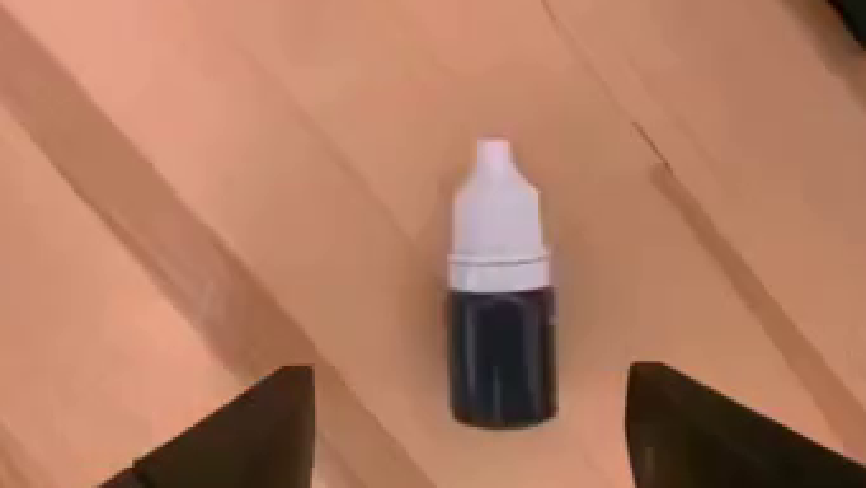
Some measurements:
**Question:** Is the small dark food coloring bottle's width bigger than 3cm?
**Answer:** no

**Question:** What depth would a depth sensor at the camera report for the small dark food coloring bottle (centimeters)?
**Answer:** approximately 13.7cm

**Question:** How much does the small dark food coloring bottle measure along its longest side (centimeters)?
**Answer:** approximately 4.9cm

